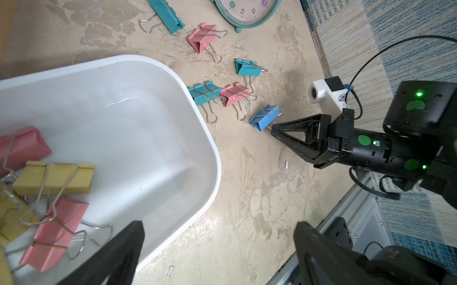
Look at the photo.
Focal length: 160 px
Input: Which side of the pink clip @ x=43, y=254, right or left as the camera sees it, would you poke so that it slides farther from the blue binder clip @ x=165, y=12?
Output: right
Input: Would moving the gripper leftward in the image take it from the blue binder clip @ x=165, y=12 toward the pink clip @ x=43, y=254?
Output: yes
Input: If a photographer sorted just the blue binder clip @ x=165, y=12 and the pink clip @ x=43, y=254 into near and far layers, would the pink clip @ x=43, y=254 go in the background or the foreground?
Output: the foreground
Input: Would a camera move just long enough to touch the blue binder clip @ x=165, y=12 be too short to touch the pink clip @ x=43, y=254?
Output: no
